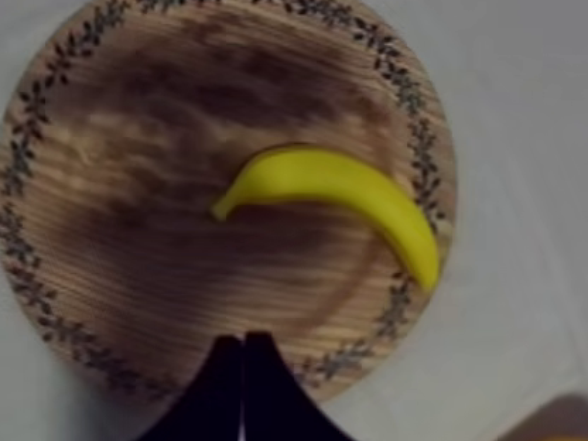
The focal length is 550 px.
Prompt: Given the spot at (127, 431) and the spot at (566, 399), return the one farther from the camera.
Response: Probably the spot at (566, 399).

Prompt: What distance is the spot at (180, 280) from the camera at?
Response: 34.0 centimetres from the camera.

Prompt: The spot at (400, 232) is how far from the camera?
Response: That's 32.6 centimetres.

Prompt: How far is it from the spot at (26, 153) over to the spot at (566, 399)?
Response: It comes to 44.7 centimetres.

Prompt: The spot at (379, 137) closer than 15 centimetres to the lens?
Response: No

